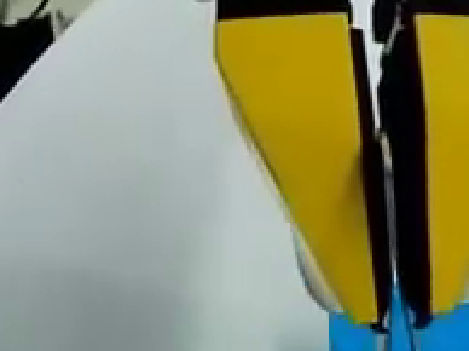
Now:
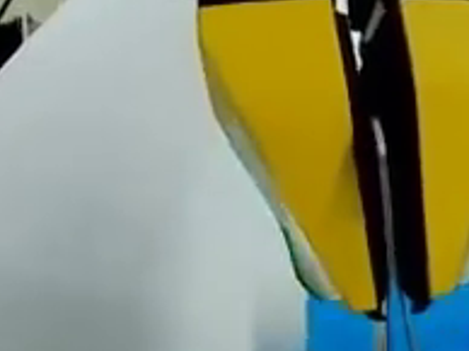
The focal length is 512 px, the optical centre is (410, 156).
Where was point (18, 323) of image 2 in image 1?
[40, 331]
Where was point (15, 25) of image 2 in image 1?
[46, 22]
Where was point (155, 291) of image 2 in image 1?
[179, 302]
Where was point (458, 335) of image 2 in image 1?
out of view
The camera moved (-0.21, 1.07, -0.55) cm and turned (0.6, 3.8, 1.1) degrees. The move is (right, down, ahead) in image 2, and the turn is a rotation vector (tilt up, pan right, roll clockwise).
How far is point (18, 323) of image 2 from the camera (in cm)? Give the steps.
In image 1: (40, 331)
Lens distortion: too large to triangulate
Estimated depth ≈ 18.4 cm
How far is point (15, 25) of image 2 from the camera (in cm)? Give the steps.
In image 1: (46, 22)
Lens distortion: too large to triangulate
Estimated depth ≈ 76.8 cm
